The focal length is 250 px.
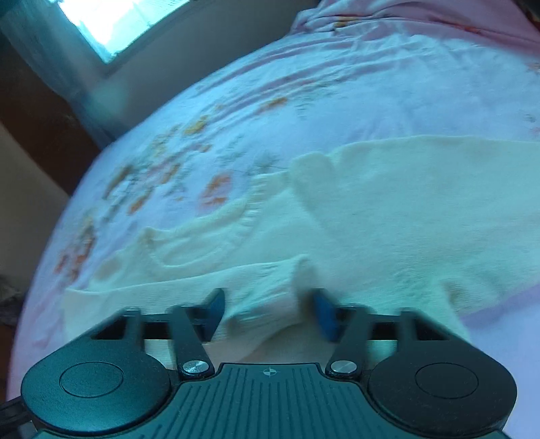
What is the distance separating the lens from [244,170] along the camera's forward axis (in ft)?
0.93

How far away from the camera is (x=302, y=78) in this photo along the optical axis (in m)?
0.38

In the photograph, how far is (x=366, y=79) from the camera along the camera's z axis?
0.940 ft

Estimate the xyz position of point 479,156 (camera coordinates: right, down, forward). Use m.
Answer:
(0.177, -0.065, 0.150)

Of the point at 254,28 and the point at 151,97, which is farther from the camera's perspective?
the point at 151,97

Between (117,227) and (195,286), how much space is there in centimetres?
26.2

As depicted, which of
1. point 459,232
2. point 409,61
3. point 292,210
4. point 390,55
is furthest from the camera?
point 390,55

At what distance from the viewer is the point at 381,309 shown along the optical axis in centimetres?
12.6

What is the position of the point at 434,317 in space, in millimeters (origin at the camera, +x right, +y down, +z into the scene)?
(86, 44, 106)

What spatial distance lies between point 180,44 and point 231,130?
4.944 feet

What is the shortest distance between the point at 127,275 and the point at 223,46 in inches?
64.70

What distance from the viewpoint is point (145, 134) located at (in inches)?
28.46

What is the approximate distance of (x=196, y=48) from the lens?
1286 mm

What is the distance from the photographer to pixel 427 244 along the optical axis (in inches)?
5.32

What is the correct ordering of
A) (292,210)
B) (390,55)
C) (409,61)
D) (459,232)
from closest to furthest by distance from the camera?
(459,232), (292,210), (409,61), (390,55)

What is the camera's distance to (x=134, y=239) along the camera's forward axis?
0.32 meters

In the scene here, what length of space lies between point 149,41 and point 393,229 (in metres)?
1.91

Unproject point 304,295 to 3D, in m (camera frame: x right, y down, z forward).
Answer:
(0.019, 0.034, 0.133)

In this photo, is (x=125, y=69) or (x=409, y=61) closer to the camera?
(x=409, y=61)

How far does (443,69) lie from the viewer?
23.1 cm

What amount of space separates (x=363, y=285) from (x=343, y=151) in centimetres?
13.2

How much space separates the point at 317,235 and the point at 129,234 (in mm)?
287

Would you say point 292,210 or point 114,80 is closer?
point 292,210
